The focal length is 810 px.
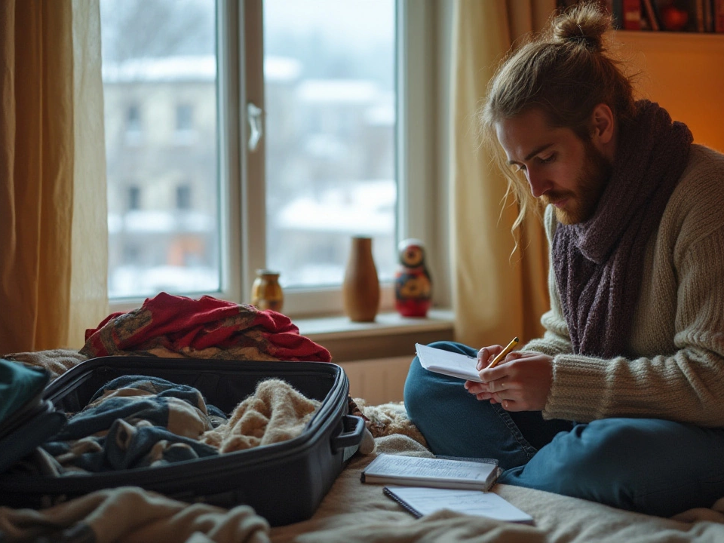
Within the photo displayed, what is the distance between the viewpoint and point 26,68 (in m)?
1.90

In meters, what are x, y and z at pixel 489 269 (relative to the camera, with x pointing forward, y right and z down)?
(2.45, 0.39, -0.01)

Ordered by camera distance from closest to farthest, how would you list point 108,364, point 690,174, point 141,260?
point 690,174
point 108,364
point 141,260

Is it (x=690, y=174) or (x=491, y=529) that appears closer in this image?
(x=491, y=529)

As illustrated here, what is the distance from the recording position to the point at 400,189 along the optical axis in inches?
108

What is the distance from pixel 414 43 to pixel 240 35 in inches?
23.6

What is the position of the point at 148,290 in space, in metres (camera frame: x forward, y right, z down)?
(2.42, -0.63, 0.06)

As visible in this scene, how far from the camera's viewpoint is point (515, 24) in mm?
2428

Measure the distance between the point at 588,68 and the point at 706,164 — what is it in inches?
10.4

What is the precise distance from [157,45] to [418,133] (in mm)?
875

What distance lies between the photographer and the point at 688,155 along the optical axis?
54.9 inches

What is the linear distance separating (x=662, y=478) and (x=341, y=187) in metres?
1.67

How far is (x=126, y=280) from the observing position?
239 centimetres

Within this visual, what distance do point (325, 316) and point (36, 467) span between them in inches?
60.9

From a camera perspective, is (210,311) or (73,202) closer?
(210,311)

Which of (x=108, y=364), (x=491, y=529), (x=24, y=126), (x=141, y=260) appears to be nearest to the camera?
(x=491, y=529)

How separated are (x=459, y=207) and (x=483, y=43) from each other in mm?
495

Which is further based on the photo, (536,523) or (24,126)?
(24,126)

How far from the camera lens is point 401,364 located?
7.98 feet

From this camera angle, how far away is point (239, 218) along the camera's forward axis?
2.48 m

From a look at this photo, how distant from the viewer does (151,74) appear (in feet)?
7.71

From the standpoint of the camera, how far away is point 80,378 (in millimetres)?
1500

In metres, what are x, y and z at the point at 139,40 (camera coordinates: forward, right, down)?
(2.32, -0.63, -0.66)
